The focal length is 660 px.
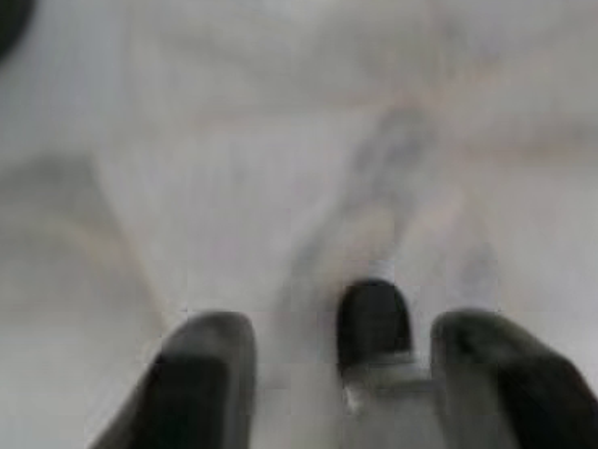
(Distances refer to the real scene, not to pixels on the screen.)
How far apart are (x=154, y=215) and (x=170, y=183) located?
0.119 ft

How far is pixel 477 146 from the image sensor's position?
66.3cm

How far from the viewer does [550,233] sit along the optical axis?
64.7 cm

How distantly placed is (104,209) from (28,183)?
0.088m

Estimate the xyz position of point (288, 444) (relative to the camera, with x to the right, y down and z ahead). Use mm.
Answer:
(-10, 216, 624)

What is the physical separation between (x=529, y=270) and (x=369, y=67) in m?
0.257

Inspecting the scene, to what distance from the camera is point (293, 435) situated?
625 millimetres

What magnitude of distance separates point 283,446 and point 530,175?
0.361 metres

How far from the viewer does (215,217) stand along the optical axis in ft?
2.167

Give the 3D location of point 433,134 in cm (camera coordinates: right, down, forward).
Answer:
(13.4, -8.7, 66.6)

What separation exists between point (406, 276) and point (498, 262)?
0.091 metres

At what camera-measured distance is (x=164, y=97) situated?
0.684 metres

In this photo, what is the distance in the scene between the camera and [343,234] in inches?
25.72

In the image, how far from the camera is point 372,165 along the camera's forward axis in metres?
0.663

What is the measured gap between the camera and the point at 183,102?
26.85 inches

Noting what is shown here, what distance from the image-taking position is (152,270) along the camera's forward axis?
2.148 feet

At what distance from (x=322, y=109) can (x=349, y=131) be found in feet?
0.118

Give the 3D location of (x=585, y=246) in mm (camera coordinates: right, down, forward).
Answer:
(281, 23, 645)
